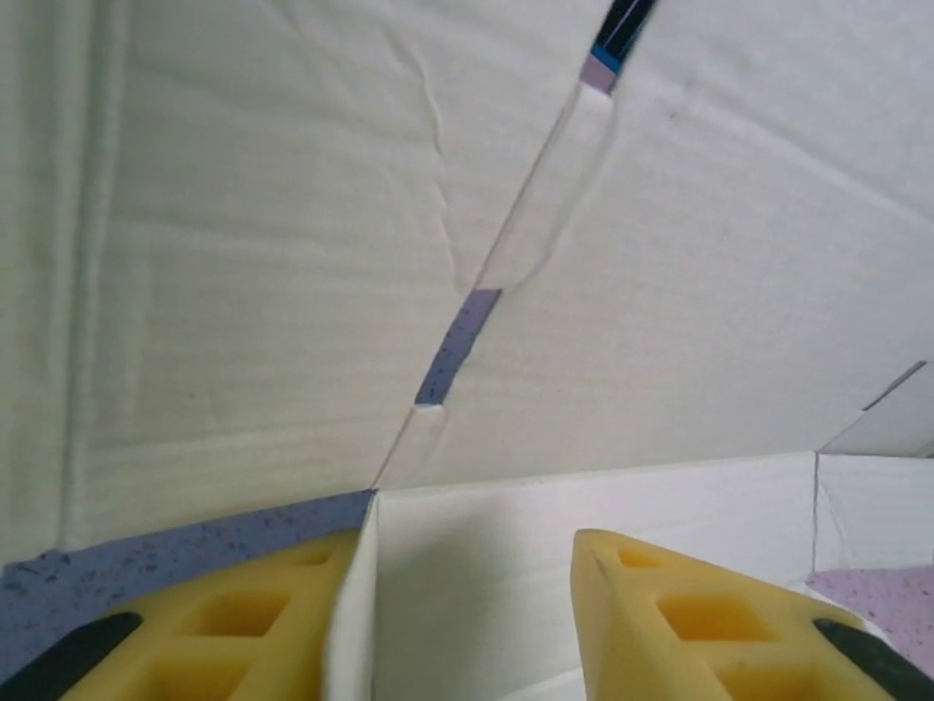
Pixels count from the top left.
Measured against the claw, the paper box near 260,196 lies left.
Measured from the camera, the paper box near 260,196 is 51 millimetres away.
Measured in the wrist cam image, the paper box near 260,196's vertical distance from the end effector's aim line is 62 millimetres up.
